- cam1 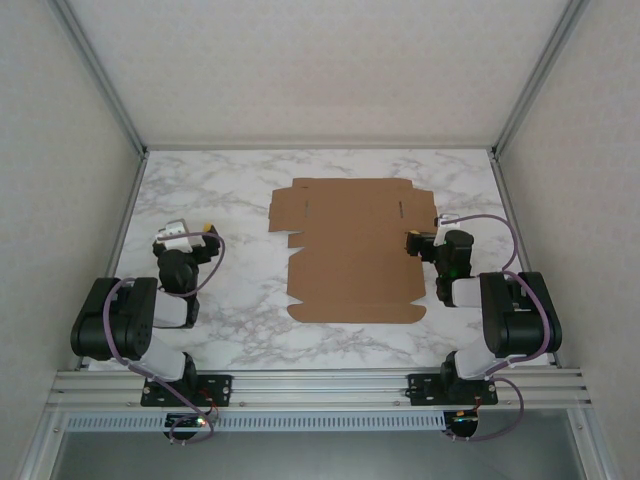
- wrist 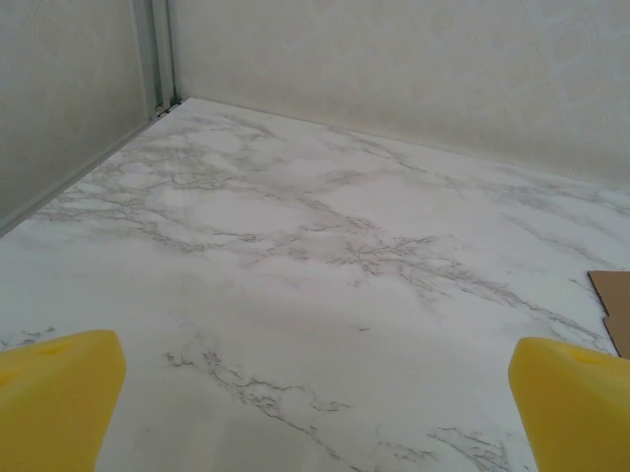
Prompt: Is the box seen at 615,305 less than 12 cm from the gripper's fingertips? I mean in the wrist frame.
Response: no

